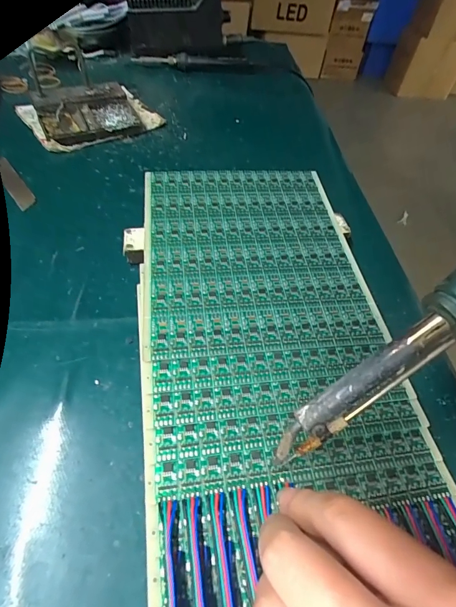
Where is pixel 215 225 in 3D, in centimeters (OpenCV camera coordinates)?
(-1.0, -6.6, 29.7)

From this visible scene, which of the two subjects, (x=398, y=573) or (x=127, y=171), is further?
(x=127, y=171)

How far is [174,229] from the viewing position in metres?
0.290

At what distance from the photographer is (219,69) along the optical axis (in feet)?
1.858

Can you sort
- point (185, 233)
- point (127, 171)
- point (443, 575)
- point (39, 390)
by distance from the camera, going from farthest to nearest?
point (127, 171)
point (185, 233)
point (39, 390)
point (443, 575)

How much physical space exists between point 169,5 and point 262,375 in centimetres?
58.2

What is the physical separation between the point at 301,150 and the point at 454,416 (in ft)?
1.348

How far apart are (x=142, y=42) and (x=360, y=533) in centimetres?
68.2

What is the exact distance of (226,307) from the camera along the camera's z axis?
0.248 metres

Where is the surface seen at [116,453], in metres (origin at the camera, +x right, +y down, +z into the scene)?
(-0.065, 0.087, 0.207)

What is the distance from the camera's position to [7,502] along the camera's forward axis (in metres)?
0.187

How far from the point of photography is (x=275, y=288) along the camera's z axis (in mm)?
261

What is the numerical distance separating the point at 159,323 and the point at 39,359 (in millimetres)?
86

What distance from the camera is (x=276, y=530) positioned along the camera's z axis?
13.0 cm

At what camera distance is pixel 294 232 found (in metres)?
0.300

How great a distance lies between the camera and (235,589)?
0.540ft

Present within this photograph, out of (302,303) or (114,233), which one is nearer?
(302,303)

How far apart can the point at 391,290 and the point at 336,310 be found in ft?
0.262

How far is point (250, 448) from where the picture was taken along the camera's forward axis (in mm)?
197

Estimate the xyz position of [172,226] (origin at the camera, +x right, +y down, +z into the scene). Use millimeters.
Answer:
(-46, -64, 293)

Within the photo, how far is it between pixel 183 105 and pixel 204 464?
0.489 metres

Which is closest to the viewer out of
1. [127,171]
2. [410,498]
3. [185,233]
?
[410,498]
